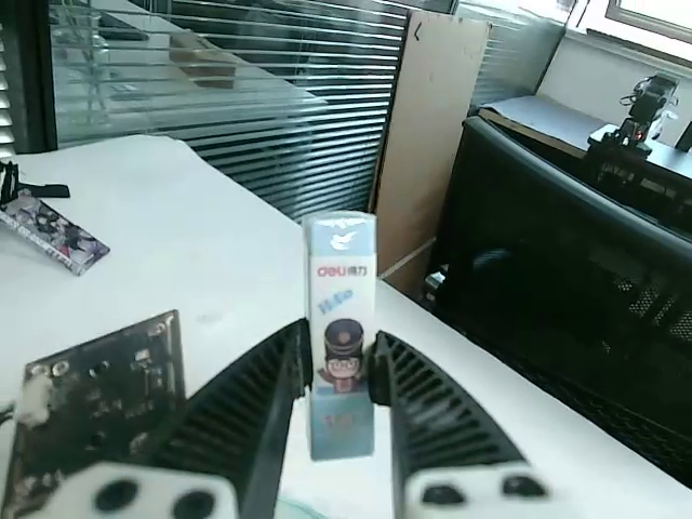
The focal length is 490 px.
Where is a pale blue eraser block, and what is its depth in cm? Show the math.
Pixel: (342, 416)
Edge pixels: (339, 393), (344, 457)
Span in the image = sqrt((344 - 339)**2 + (457 - 393)**2) = 64 px
Real span ~ 1.9 cm
Depth = focal length * real span / span in the image = 490 * 1.9 / 64 = 14.5 cm
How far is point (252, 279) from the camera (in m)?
0.529
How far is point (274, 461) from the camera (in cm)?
9.7
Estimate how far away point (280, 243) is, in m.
0.601
